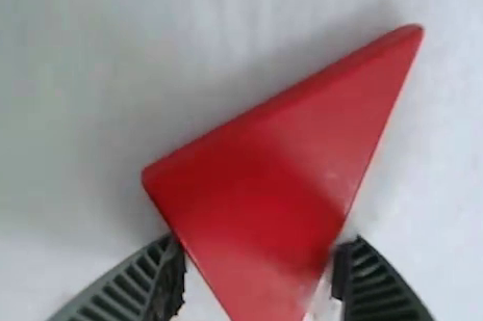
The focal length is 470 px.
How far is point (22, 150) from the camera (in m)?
0.11
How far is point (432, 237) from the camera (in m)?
0.13
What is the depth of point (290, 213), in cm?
11.7
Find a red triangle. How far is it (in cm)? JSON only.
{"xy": [256, 196], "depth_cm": 11.3}
